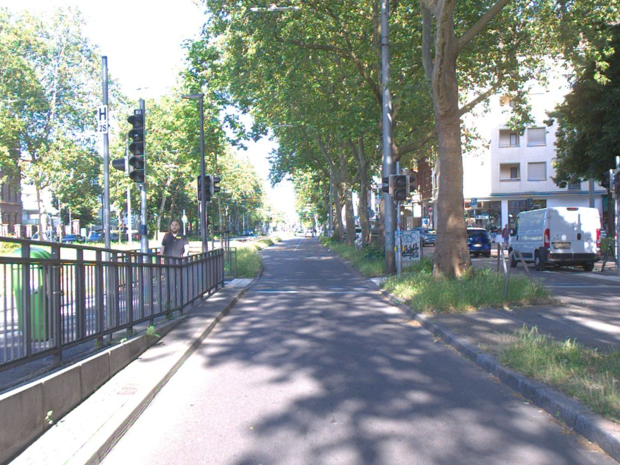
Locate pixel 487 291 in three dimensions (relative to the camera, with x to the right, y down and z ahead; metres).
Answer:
(3.32, 1.05, 14.04)

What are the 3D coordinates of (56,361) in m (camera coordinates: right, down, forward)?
(-2.25, 1.10, 6.75)

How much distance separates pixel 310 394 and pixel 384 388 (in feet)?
2.57

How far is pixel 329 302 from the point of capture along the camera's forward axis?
17281 mm

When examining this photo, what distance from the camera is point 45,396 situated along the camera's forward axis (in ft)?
17.6

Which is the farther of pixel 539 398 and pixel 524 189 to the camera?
pixel 524 189

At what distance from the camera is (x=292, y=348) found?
10.4 m

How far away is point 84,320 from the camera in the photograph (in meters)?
6.98

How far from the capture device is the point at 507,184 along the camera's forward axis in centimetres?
6687

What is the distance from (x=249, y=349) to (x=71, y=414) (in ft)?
14.6

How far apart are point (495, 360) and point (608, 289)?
11.4 metres

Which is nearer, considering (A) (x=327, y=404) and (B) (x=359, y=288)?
(A) (x=327, y=404)

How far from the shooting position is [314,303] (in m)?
17.1

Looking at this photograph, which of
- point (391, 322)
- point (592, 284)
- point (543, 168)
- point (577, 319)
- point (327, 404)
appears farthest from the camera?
point (543, 168)

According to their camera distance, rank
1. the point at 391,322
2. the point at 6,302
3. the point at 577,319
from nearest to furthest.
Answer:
the point at 6,302, the point at 577,319, the point at 391,322

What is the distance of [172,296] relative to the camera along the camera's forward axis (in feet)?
40.1

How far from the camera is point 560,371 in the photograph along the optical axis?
23.8ft

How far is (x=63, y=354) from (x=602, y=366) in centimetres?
520

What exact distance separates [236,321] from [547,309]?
5600 mm

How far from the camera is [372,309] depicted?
15.7 meters

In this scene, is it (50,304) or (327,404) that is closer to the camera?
(50,304)

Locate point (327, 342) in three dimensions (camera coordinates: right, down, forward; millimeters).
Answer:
(261, 1519, 10986)

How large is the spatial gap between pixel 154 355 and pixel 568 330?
5895mm
